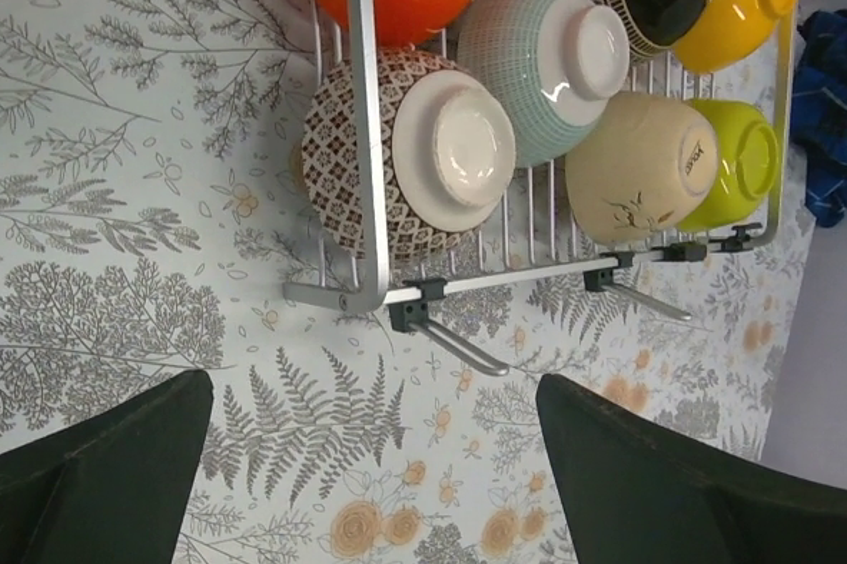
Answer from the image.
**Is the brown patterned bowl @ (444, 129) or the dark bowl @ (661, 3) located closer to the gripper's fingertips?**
brown patterned bowl

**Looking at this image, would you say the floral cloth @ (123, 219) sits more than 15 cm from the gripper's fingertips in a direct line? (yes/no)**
yes

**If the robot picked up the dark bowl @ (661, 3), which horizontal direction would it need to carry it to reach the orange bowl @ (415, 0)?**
left

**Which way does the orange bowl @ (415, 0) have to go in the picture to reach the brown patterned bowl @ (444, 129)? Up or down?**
down

